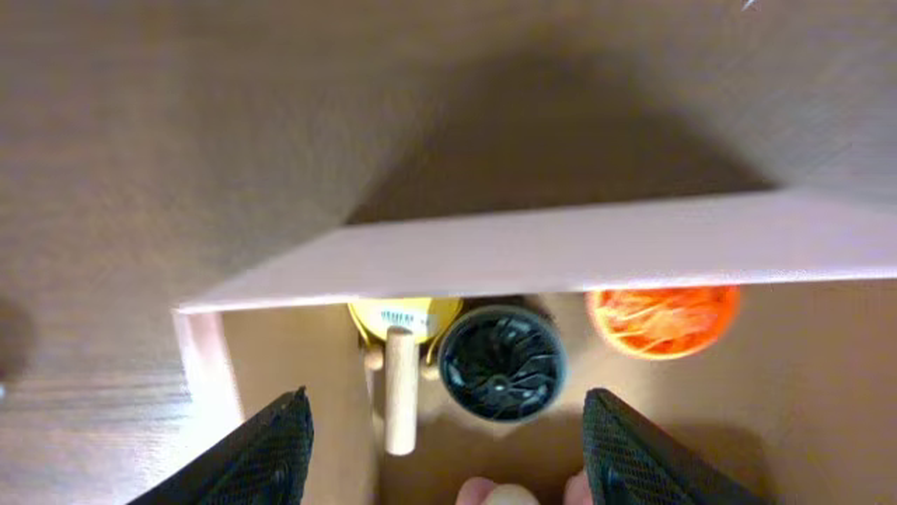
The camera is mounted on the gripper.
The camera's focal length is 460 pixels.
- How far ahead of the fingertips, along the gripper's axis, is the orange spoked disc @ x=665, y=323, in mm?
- ~71 millimeters
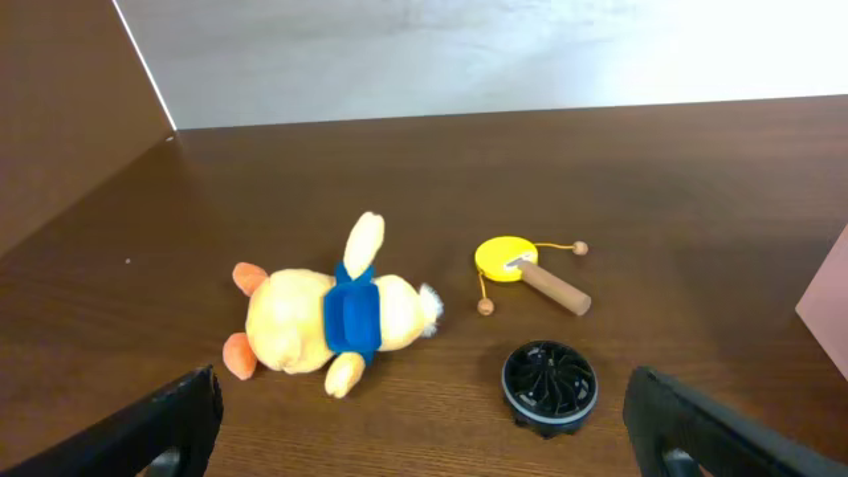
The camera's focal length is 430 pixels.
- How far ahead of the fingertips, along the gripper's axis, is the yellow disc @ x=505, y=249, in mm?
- ~238 millimeters
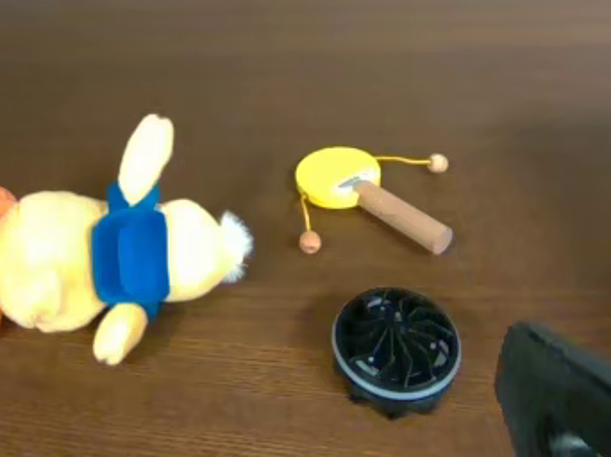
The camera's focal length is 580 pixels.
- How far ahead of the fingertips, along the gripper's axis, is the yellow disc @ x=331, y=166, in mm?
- ~237 millimeters
